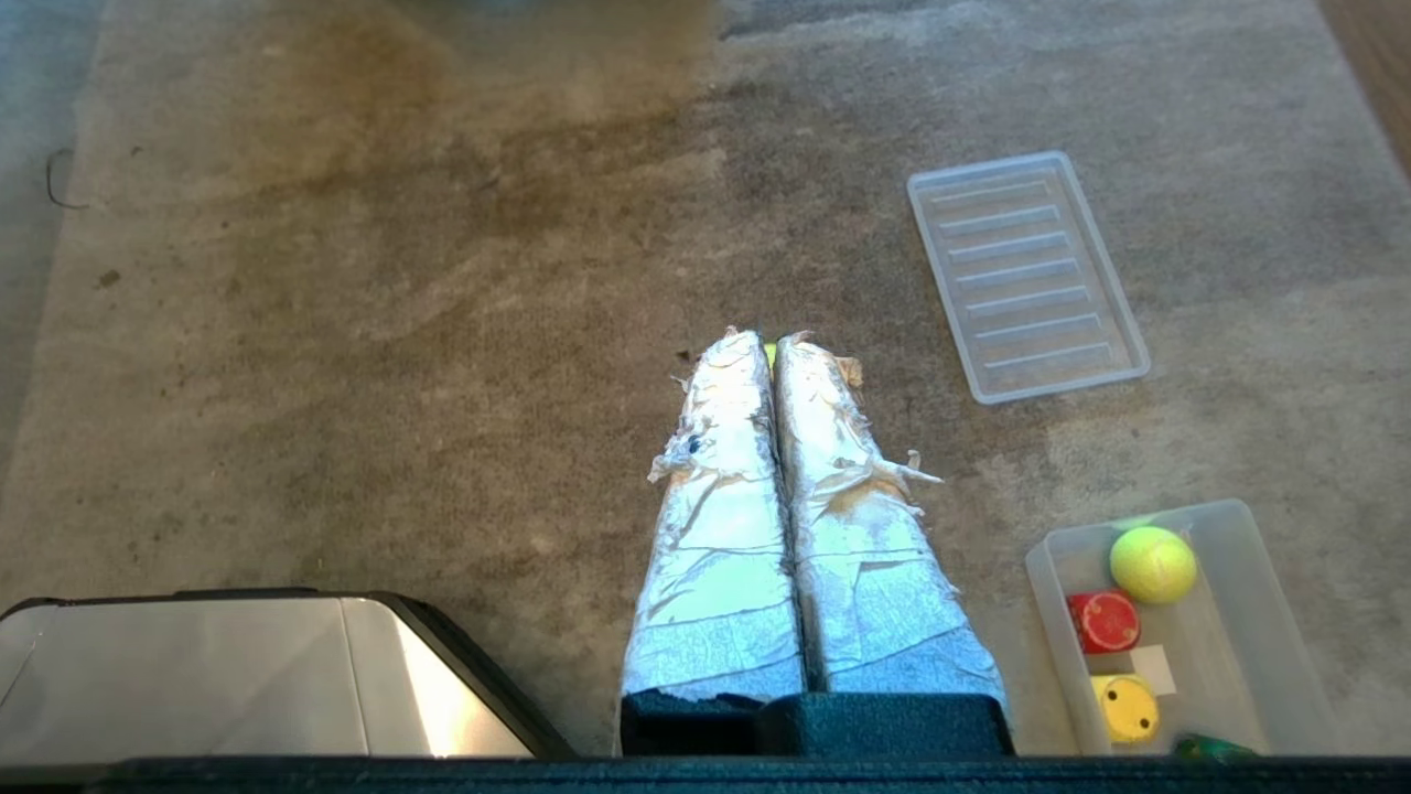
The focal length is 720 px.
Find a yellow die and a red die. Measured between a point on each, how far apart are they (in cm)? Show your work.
Yellow die: at (1127, 708), depth ≈ 59.0 cm
Red die: at (1102, 621), depth ≈ 61.3 cm
Difference in the image plane ≈ 6.6 cm
Depth difference = 61.3 − 59.0 = 2.3 cm
Straight-line distance = √(difference in the image plane² + depth difference²) = √(6.6² + 2.3²) = 7.0 cm
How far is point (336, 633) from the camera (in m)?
0.442
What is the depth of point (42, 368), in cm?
79.2
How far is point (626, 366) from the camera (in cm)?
75.8
